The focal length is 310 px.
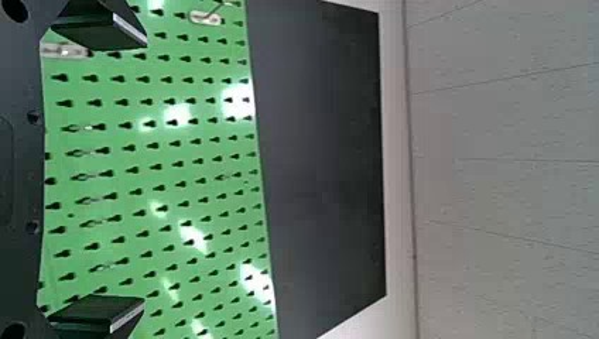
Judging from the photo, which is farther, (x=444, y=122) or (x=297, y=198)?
(x=444, y=122)

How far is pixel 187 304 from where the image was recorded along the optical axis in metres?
0.764

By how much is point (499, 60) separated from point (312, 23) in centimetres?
69.0

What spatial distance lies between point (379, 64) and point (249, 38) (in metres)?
0.576

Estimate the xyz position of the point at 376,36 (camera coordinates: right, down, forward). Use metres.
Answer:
(0.309, -0.534, 1.195)

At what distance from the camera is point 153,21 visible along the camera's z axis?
2.220 feet

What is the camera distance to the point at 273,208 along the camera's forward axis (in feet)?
3.211

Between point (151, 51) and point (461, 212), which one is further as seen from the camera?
point (461, 212)

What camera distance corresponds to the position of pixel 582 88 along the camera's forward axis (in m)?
0.928

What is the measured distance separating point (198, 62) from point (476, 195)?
114.6cm

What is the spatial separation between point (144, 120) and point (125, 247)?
0.287 metres

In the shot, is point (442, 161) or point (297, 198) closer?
point (297, 198)

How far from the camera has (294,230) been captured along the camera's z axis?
1.035 meters

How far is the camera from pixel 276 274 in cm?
100.3

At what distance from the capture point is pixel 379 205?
50.70 inches

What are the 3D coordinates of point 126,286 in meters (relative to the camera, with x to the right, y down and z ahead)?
(-0.387, 0.258, 0.681)

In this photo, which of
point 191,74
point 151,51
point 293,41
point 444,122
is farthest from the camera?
point 444,122

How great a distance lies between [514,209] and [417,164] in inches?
16.86

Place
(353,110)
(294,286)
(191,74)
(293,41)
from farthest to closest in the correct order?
(353,110), (294,286), (293,41), (191,74)

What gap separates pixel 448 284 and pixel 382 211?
493mm

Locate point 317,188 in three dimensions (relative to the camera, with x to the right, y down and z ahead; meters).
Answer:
(0.067, 0.060, 1.078)

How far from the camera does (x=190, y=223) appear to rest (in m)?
0.764

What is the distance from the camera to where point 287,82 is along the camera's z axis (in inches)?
38.23
